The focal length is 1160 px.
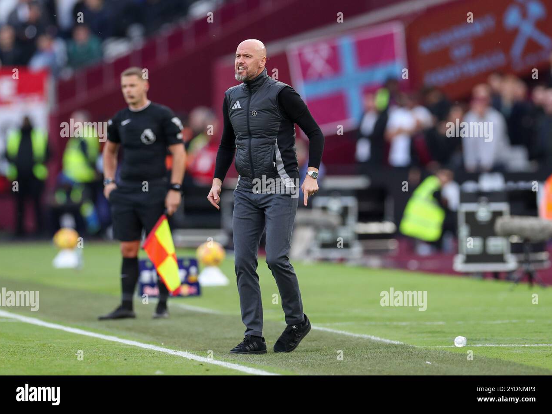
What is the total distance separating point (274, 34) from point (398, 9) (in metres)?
3.20

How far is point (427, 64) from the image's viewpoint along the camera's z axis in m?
26.5

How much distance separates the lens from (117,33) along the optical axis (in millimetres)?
30890

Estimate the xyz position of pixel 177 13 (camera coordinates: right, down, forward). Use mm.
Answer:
(-2581, -5087, 30562)

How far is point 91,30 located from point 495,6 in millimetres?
10848

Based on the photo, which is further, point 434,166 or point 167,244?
point 434,166

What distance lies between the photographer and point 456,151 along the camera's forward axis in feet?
74.8

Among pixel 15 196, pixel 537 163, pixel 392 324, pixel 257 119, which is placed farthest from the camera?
pixel 15 196

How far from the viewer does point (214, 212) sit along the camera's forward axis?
78.3 feet

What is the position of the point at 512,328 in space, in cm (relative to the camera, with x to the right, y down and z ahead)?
(222, 114, 1093)

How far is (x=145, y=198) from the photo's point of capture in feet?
39.2

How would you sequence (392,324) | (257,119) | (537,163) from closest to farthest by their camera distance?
(257,119) → (392,324) → (537,163)

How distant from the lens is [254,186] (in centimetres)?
921

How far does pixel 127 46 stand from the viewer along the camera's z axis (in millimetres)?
30827

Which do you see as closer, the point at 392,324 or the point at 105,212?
the point at 392,324

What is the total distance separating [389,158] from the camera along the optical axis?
2372cm

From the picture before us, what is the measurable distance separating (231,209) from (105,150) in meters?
11.2

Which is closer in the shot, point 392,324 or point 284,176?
point 284,176

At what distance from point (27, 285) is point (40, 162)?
10690 mm

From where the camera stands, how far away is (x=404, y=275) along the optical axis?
17516mm

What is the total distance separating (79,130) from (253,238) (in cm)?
1814

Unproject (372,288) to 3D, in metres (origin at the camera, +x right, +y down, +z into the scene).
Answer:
(1.30, 1.10, 15.71)

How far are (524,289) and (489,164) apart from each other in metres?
7.03
